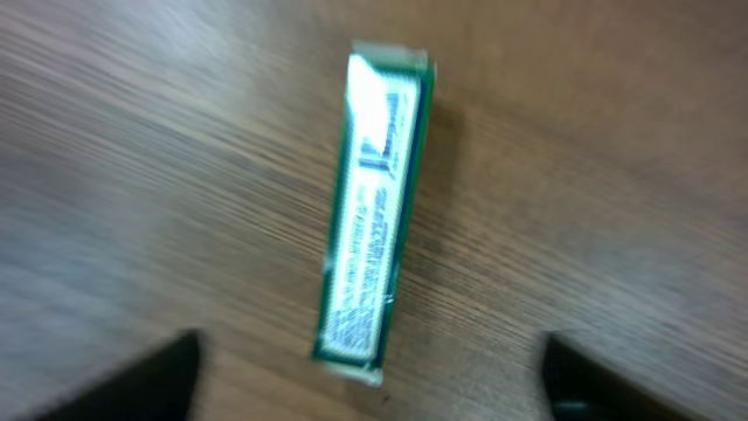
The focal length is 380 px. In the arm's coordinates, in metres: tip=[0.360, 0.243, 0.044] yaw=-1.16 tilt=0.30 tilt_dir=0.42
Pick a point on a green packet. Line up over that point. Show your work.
Green packet: pixel (390, 69)
Going straight down, the gripper lands at: (370, 314)
Error right in the image ≈ 0.005 m
Error up in the image ≈ 0.072 m
Image right, in the arm's axes = (cos(yaw), sin(yaw)) = (cos(-1.16), sin(-1.16)) = (0.399, -0.917)
Image up, in the arm's axes = (-sin(yaw), cos(yaw)) = (0.917, 0.399)
Move = error right * image right + error up * image up = 0.005 * (0.399, -0.917) + 0.072 * (0.917, 0.399) = (0.068, 0.024) m
Goal = tip + move = (0.360, 0.243) + (0.068, 0.024) = (0.428, 0.267) m
Length of the move = sqrt(0.068^2 + 0.024^2) = 0.072 m
Lined up already (within 0.02 m)? 0.072 >= 0.02, so no
